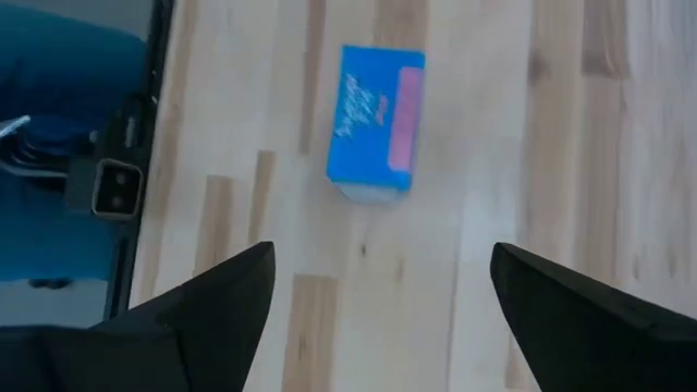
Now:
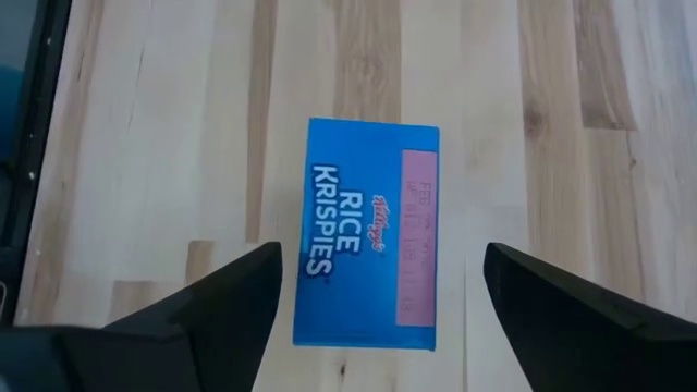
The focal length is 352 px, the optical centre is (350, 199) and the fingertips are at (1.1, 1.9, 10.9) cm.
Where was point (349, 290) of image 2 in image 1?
[363, 152]
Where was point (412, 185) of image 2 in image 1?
[405, 89]
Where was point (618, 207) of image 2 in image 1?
[603, 143]
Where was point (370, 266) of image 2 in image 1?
[375, 134]
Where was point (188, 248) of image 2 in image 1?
[257, 156]
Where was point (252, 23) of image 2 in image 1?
out of view
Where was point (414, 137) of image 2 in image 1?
[410, 59]
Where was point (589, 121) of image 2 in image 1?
[587, 70]
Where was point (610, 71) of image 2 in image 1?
[614, 26]
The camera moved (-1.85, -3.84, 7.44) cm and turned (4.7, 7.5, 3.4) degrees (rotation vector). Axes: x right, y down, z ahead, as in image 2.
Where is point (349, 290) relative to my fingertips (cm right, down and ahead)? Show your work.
Same point in image 1: (363, 152)
Lens distortion: small
Without the rotation = (363, 152) rotated by (-4.7, -7.5, -3.4) degrees = (315, 182)
Disparity in y = 182 − 290 = -108 px
Pixels from centre = 182 − 199 = -17 px
Depth = (focal length × move down − pixels from centre × move ahead) / disparity = (352 × (-3.84) − (-17) × 7.44) / (-108) = (-1351.68 − (-126.48)) / (-108) = -1225.2 / (-108) = 11.3 cm
Right of the camera = (x − centre x) × depth / focal length = (349 − 350) × 11.3 / 352 = 0.0 cm
Down from the camera = (y − centre y) × depth / focal length = (290 − 199) × 11.3 / 352 = 2.9 cm
Offset = (right, down, depth) − fingertips = (0.0, 2.9, 11.3) − (1.1, 1.9, 10.9) = (-1.1, 1.0, 0.4) cm
Between the fingers? maybe
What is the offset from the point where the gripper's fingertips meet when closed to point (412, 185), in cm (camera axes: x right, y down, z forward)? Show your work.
Same point in image 1: (405, 89)
Lens distortion: small
Without the rotation = (405, 89) rotated by (-4.7, -7.5, -3.4) degrees = (352, 119)
Disparity in y = 119 − 185 = -66 px
Pixels from centre = 119 − 199 = -80 px
Depth = (focal length × move down − pixels from centre × move ahead) / disparity = (352 × (-3.84) − (-80) × 7.44) / (-66) = (-1351.68 − (-595.2)) / (-66) = -756.48 / (-66) = 11.5 cm
Right of the camera = (x − centre x) × depth / focal length = (412 − 350) × 11.5 / 352 = 2.0 cm
Down from the camera = (y − centre y) × depth / focal length = (185 − 199) × 11.5 / 352 = -0.5 cm
Offset = (right, down, depth) − fingertips = (2.0, -0.5, 11.5) − (1.1, 1.9, 10.9) = (0.9, -2.4, 0.6) cm
Between the fingers? no
